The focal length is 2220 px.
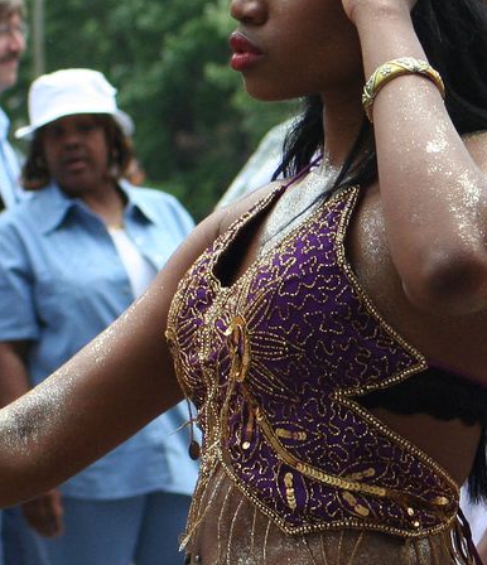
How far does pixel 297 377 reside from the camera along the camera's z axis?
249 cm

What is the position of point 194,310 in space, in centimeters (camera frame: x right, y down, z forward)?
(-6, 3, 270)

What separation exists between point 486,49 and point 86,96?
396cm

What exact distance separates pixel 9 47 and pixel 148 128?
1317 inches

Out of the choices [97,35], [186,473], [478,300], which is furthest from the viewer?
[97,35]

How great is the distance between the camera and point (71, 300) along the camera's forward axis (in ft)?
21.1

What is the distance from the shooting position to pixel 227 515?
8.47ft

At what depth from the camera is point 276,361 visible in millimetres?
2502

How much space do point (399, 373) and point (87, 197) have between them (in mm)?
4241

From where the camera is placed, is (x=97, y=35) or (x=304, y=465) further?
(x=97, y=35)

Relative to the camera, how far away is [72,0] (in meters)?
40.9

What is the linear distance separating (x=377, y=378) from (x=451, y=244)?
21 cm

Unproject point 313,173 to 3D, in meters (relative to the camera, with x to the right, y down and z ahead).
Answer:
(0.09, -0.14, 2.81)

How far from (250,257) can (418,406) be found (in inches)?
14.8

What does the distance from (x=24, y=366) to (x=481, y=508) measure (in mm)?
3448

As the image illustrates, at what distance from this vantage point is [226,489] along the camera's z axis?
2.59 m

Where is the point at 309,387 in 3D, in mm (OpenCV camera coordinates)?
(74, 118, 2491)

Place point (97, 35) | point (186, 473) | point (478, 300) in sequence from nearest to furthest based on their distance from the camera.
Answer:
point (478, 300)
point (186, 473)
point (97, 35)

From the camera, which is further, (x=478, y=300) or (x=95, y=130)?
(x=95, y=130)

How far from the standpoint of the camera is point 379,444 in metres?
2.47

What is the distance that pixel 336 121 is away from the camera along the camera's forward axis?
274 centimetres

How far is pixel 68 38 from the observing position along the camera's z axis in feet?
133

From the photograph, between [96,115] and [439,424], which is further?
[96,115]
